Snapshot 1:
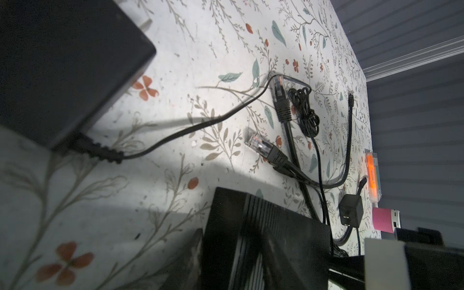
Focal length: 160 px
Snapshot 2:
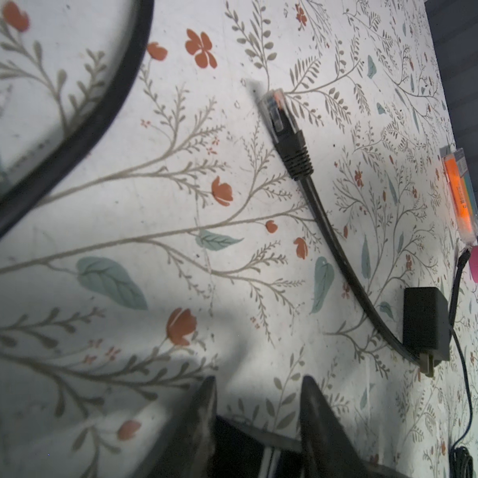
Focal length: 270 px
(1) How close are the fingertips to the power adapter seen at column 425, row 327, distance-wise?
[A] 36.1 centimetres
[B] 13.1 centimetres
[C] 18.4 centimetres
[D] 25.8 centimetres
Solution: C
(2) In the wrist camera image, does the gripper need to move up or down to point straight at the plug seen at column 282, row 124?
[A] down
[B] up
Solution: B
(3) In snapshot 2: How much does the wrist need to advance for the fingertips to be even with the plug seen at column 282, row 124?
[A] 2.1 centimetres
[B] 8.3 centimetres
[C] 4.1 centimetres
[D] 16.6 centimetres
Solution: B
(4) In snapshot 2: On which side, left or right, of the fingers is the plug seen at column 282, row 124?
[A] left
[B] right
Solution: B
